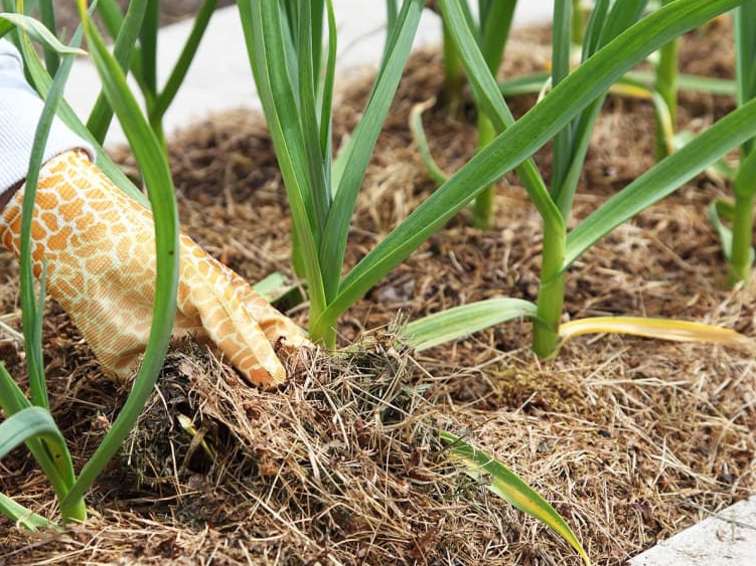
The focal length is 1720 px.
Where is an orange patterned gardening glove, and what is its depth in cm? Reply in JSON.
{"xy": [124, 273], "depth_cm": 91.1}
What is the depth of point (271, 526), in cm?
87.5
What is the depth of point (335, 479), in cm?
88.8
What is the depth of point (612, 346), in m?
1.111
